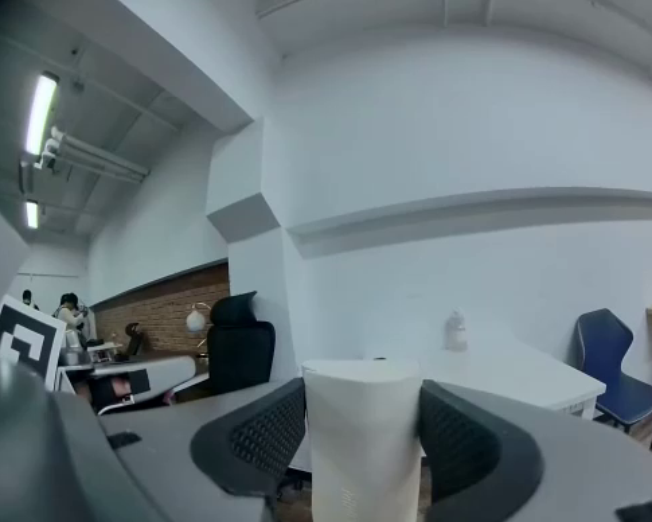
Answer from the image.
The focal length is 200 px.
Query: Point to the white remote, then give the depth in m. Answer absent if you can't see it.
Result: absent
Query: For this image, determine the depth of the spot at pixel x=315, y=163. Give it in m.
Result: 1.048 meters
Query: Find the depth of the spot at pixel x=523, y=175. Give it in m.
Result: 0.632 meters
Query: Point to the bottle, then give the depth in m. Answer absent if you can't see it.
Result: x=455, y=332, 0.774 meters
